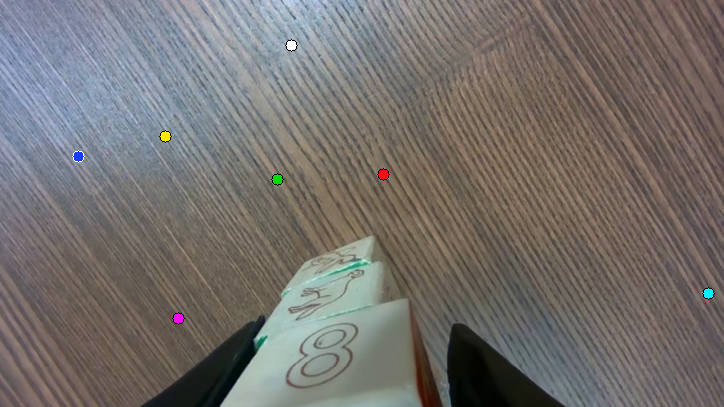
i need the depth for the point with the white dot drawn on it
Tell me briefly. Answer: Close to 12.9 cm.
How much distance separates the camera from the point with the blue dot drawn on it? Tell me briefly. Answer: 14.2 cm from the camera.
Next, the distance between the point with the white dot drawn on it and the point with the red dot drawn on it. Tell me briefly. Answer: It comes to 5.5 cm.
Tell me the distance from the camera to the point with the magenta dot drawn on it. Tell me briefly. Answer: Around 15.0 cm.
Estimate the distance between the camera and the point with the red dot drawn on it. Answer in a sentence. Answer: The camera is 13.4 cm from the point with the red dot drawn on it.
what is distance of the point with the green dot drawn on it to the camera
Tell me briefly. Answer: 13.7 cm from the camera.
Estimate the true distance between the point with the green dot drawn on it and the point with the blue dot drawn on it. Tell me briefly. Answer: 7.9 cm or so.
